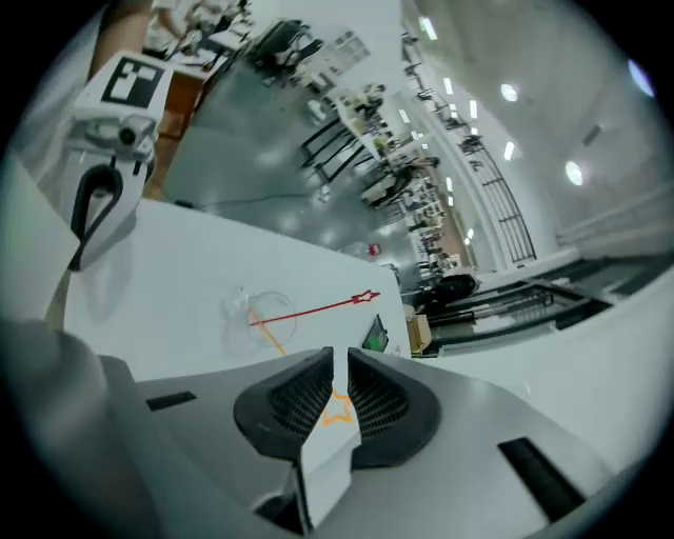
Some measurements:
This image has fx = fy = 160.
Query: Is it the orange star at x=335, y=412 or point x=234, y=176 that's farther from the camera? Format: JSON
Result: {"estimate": "point x=234, y=176"}
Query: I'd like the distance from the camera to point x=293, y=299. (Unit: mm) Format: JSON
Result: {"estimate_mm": 360}
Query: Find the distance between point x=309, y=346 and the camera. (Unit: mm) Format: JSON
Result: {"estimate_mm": 354}
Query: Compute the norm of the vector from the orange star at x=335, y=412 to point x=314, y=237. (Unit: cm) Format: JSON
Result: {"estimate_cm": 146.9}
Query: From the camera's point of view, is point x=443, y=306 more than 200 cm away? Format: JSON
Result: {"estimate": true}
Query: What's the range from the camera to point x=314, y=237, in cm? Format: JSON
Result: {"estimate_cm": 160.1}
